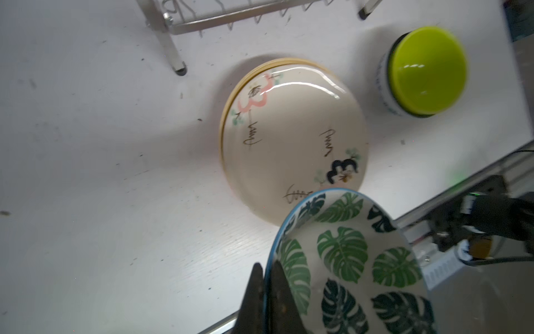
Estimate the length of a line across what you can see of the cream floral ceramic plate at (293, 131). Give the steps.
Actual size ≈ 19.7 cm
Edges: (223, 166), (358, 105)
Apparent size = sqrt((358 - 223)^2 + (166 - 105)^2) = 148 px
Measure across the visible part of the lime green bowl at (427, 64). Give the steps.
Actual size ≈ 10.9 cm
Edges: (413, 31), (441, 111)
Apparent size = sqrt((441 - 413)^2 + (111 - 31)^2) = 85 px
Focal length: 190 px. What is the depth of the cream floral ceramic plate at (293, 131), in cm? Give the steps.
Distance = focal length * actual size / apparent size = 190 * 19.7 / 148 = 25.3 cm
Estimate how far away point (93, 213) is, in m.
0.226
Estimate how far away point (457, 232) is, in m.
0.339
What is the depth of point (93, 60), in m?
0.228
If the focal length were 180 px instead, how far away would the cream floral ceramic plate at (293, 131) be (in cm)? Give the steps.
Distance = focal length * actual size / apparent size = 180 * 19.7 / 148 = 24.0 cm
